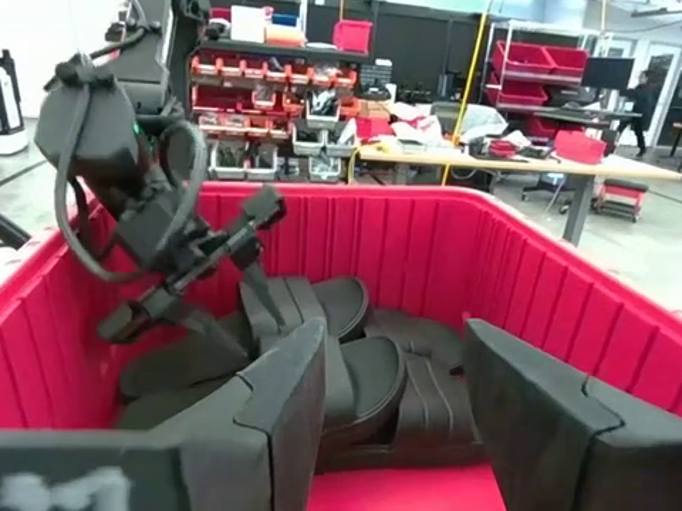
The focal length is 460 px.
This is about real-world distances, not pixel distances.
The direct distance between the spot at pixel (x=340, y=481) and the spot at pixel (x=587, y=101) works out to 441.3 centimetres.
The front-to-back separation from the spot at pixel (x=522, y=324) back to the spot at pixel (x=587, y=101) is 348.7 centimetres.
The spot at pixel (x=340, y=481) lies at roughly 38.5 centimetres from the camera.
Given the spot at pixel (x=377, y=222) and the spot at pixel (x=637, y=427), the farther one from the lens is the spot at pixel (x=377, y=222).
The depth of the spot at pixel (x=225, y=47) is 197.3 centimetres.
